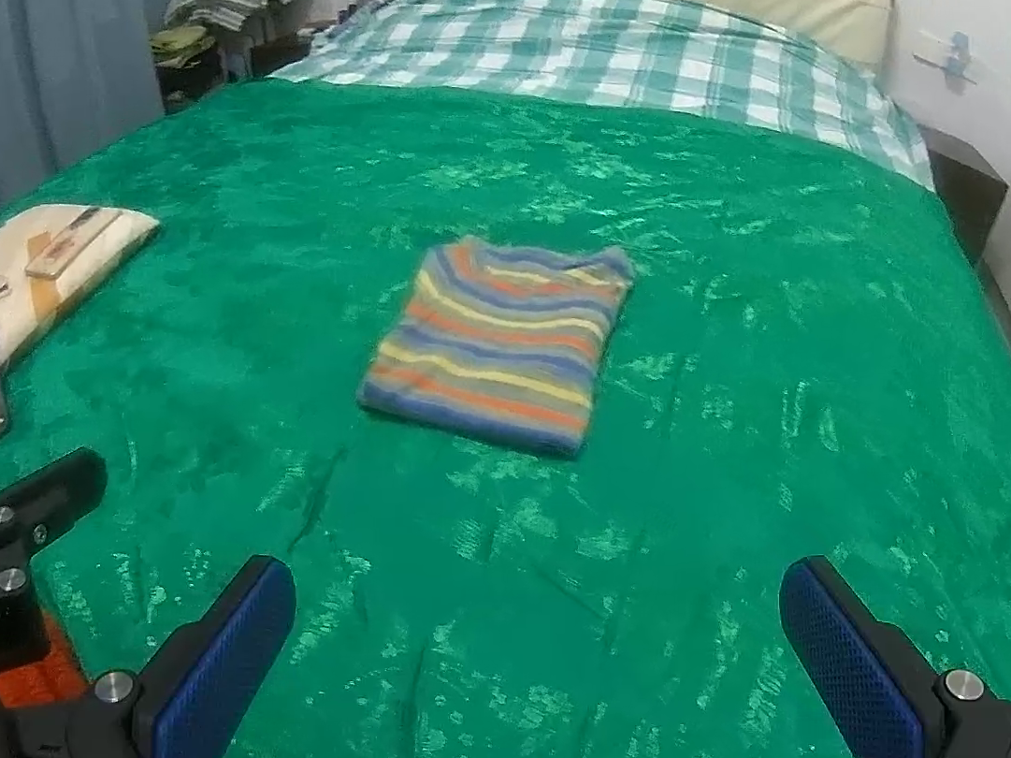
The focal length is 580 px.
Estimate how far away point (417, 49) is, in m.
1.376
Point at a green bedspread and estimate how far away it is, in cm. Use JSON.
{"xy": [714, 359], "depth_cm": 52.2}
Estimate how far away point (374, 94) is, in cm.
111.4
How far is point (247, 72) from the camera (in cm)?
185.6
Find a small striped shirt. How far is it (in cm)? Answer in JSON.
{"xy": [504, 345], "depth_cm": 51.6}
